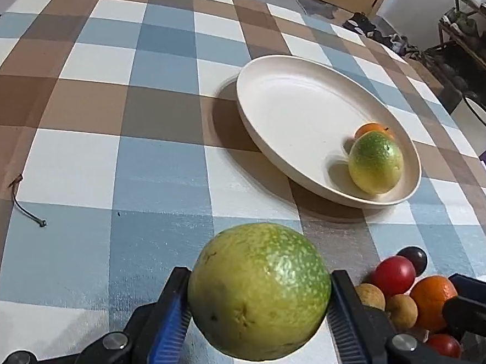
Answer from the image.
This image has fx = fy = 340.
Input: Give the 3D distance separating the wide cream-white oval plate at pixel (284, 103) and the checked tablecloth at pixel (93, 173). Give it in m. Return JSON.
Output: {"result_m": 0.197}
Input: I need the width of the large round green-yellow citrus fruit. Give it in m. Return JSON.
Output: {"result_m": 0.045}
